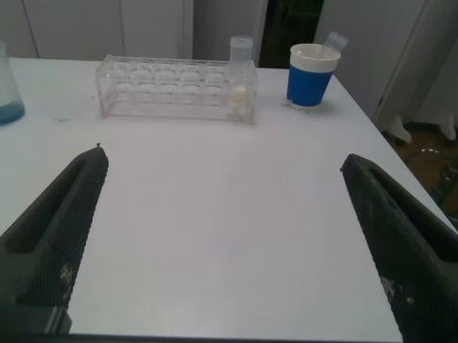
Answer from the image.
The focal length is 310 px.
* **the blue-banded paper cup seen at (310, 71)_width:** 63 mm
